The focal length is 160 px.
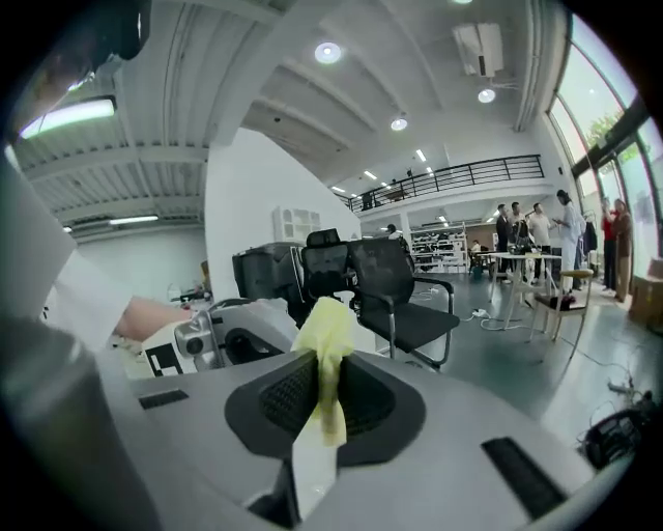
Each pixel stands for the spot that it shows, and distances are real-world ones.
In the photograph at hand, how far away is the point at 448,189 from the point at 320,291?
542.4cm

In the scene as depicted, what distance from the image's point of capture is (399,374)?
0.213 ft

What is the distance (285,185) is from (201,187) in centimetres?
162.1

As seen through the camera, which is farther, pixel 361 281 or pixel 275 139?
pixel 275 139

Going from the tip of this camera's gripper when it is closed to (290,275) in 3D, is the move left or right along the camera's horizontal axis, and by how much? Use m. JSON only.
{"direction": "left", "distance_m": 0.392}

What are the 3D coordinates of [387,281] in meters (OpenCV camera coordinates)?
(0.403, 0.072, 1.077)

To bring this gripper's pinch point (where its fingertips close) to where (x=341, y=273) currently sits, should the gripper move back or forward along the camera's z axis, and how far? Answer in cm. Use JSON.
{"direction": "forward", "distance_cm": 133.1}

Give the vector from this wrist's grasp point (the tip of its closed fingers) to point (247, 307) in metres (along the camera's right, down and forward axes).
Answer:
(-0.074, -0.018, 0.032)

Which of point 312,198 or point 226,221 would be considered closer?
point 226,221

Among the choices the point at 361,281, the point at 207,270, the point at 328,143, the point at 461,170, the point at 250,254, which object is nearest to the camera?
the point at 361,281

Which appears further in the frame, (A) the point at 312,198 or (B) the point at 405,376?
(A) the point at 312,198

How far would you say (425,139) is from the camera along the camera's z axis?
4005 mm

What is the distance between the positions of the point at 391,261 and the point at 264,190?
2.52 meters

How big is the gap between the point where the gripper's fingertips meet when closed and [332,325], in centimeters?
1.7

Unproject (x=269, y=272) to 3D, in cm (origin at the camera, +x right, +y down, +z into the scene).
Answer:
(-56.1, 0.7, 137.1)

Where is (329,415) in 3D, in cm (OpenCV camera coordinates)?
(-0.1, 10.6, 9.1)

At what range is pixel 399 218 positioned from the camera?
569.7 cm

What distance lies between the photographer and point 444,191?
407.7 cm

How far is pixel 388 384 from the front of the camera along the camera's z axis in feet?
0.20

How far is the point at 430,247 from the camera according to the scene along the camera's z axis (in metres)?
5.03

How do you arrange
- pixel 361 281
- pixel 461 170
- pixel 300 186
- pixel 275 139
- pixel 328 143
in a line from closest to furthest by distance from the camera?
pixel 361 281
pixel 300 186
pixel 461 170
pixel 275 139
pixel 328 143

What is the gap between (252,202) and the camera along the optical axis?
2.31m

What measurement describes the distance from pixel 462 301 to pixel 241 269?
10.329ft

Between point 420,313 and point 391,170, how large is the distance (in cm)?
673.4

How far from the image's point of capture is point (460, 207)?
4331 millimetres

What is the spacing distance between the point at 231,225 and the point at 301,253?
32.92 inches

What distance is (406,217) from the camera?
5188 millimetres
